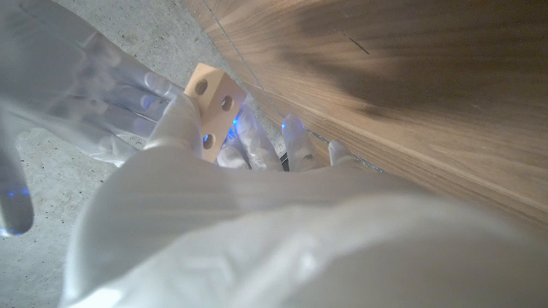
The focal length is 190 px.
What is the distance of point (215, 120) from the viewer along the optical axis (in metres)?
0.13

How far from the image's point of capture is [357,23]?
14.4 centimetres

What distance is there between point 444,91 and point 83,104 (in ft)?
0.93

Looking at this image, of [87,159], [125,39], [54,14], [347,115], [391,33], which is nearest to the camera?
[391,33]

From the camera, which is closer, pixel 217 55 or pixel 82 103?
pixel 82 103

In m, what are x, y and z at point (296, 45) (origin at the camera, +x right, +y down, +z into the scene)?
(0.033, -0.128, 0.234)

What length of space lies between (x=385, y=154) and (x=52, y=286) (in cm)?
121.5

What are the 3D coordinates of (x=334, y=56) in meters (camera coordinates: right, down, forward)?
(0.065, -0.095, 0.191)

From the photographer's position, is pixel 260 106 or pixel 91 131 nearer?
pixel 91 131

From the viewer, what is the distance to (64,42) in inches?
6.28

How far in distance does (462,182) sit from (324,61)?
167 millimetres

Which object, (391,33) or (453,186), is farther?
(453,186)

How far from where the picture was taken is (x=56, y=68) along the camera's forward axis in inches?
6.11

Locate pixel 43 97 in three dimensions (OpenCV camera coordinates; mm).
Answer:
(-178, -44, 150)

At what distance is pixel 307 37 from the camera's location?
0.20 meters

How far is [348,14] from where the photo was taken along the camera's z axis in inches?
5.69

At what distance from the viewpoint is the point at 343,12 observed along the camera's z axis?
0.15 meters

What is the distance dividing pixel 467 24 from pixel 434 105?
2.23 inches

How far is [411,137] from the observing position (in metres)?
0.18

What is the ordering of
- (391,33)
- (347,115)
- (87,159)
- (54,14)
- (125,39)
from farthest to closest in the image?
(87,159), (125,39), (347,115), (54,14), (391,33)

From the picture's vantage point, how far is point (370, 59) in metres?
0.16

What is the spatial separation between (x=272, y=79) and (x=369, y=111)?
0.25m

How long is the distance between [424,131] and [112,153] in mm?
269
